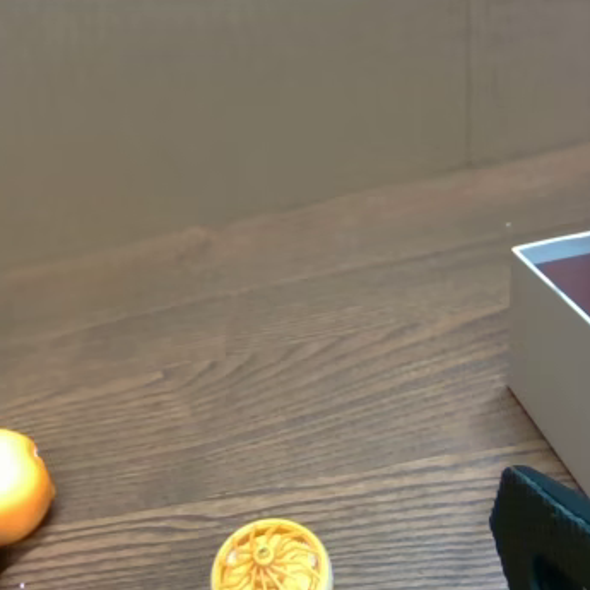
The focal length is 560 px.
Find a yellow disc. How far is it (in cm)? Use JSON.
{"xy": [272, 556], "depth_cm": 23.7}
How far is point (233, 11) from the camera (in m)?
0.507
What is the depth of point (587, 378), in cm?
23.0
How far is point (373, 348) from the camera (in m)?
0.376
